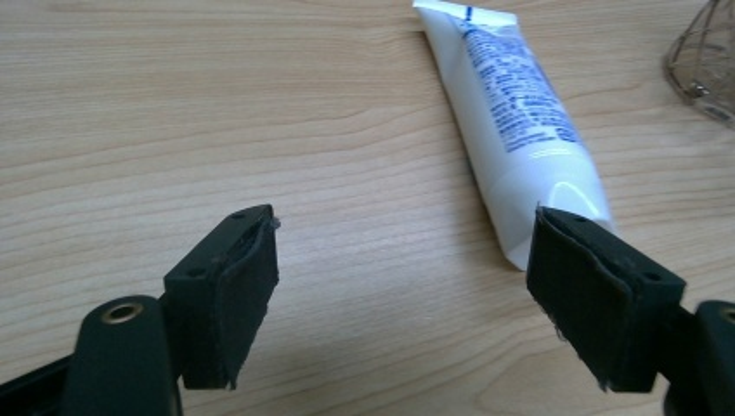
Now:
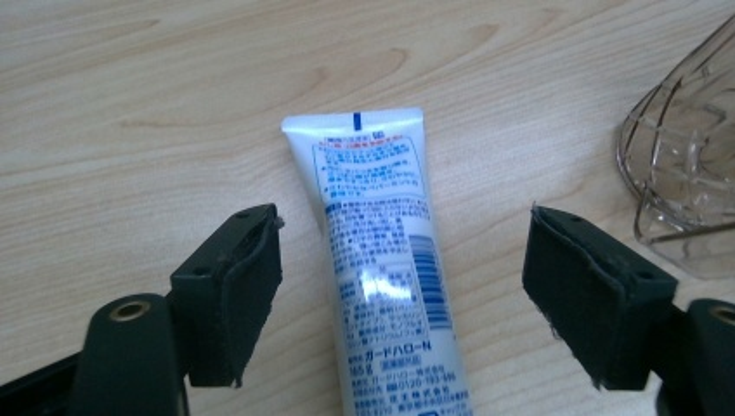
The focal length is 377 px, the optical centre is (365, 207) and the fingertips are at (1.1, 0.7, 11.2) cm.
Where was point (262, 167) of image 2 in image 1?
[389, 37]
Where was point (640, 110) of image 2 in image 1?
[685, 32]
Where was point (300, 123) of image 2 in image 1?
[430, 4]
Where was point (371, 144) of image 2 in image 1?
[483, 31]
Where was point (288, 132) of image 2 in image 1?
[419, 6]
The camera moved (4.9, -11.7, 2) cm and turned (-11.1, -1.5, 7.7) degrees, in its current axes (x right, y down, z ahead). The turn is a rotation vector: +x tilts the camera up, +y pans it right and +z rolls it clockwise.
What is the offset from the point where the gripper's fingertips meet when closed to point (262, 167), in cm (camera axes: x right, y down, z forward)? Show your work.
Match in image 1: (389, 37)
Lens distortion: small
With the camera's turn undone = (389, 37) rotated by (11.1, 1.5, -7.7) degrees = (371, -63)
Shift in y = -63 - 167 = -230 px
Pixels from centre = -63 - 207 = -270 px
Depth = (focal length * move down - pixels from centre * move ahead) / shift = (377 * (-11.7) - (-270) * 2) / (-230) = (-4410.9 - (-540)) / (-230) = -3870.9 / (-230) = 16.8 cm
Right of the camera = (x - centre x) * depth / focal length = (262 - 365) * 16.8 / 377 = -4.6 cm
Down from the camera = (y - centre y) * depth / focal length = (167 - 207) * 16.8 / 377 = -1.8 cm
From the fingertips = (right, down, depth) - fingertips = (-4.6, -1.8, 16.8) - (1.1, 0.7, 11.2) = (-5.7, -2.5, 5.6) cm
Between the fingers? no
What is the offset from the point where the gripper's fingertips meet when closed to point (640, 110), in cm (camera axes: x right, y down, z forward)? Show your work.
Match in image 1: (685, 32)
Lens distortion: small
With the camera's turn undone = (685, 32) rotated by (11.1, 1.5, -7.7) degrees = (712, -124)
Shift in y = -124 - 110 = -234 px
Pixels from centre = -124 - 207 = -331 px
Depth = (focal length * move down - pixels from centre * move ahead) / shift = (377 * (-11.7) - (-331) * 2) / (-234) = (-4410.9 - (-662)) / (-234) = -3748.9 / (-234) = 16.0 cm
Right of the camera ≈ 11.8 cm
Down from the camera ≈ -4.2 cm
From the fingertips = (right, down, depth) - fingertips = (11.8, -4.2, 16.0) - (1.1, 0.7, 11.2) = (10.7, -4.9, 4.8) cm
Between the fingers? no
